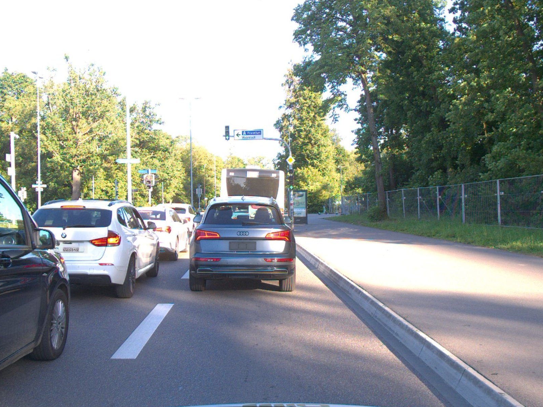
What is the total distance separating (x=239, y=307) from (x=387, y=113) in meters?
34.5

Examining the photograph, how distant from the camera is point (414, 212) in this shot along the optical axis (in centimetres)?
3557

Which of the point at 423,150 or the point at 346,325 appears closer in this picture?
the point at 346,325

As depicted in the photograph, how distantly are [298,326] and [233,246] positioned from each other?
2271mm

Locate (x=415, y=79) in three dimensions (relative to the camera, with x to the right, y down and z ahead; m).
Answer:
(8.90, -7.30, 34.04)

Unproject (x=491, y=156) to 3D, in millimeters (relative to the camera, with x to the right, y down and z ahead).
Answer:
(9748, -1967, 24502)

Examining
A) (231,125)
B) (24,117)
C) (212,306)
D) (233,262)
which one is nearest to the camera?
(212,306)

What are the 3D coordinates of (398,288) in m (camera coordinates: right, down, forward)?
(2.03, 1.30, 8.83)

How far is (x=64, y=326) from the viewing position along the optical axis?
5406mm

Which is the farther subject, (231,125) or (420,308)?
(231,125)

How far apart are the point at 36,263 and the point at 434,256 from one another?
10.7 metres

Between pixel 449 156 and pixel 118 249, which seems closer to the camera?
pixel 118 249

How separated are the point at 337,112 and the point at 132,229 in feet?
102

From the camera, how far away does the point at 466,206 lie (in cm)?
2538

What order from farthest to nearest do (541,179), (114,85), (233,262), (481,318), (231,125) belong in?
(114,85) → (231,125) → (541,179) → (233,262) → (481,318)

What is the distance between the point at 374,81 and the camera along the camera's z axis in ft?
115

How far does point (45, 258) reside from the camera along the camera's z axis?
4930 mm

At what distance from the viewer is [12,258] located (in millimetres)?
4163

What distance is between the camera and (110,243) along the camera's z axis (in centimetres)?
830

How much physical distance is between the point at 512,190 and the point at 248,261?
62.0 ft

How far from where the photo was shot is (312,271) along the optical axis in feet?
41.7

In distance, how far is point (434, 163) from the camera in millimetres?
33402

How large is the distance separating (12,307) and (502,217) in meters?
21.4
